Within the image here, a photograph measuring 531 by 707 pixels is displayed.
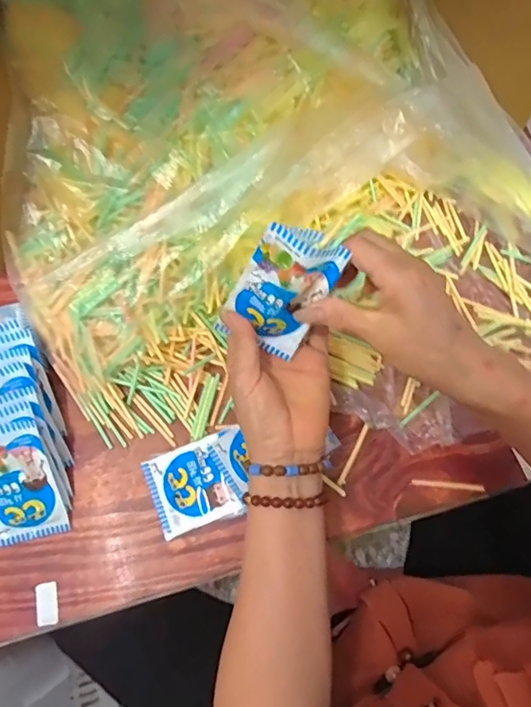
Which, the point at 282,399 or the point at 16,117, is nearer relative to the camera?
the point at 282,399

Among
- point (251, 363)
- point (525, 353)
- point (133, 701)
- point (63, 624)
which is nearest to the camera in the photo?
point (251, 363)

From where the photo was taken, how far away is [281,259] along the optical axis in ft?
1.08

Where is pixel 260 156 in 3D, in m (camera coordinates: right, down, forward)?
(-0.005, -0.172, 0.435)

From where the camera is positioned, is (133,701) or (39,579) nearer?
(39,579)

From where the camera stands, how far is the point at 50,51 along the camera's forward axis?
0.46m

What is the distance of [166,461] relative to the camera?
1.455 feet

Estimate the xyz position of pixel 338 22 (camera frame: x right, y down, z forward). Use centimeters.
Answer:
(7.2, -32.9, 49.4)

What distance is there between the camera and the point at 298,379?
1.264ft

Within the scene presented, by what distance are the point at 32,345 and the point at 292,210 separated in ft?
0.90

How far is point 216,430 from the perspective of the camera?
0.46 meters

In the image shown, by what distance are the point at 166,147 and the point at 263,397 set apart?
0.26m

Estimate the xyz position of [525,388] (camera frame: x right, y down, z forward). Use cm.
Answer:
(16.9, 2.2, 32.1)

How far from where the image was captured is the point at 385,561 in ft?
3.34

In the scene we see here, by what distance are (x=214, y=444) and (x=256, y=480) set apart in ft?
0.29

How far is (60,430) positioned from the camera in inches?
18.07

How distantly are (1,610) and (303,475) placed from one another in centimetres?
28.6

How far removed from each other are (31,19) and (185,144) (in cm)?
17.7

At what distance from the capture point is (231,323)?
0.37 m

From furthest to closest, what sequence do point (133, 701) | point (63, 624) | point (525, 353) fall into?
point (133, 701), point (525, 353), point (63, 624)

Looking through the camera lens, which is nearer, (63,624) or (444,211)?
(63,624)

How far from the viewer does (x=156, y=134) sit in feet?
1.49

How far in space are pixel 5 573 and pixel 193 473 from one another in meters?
0.18
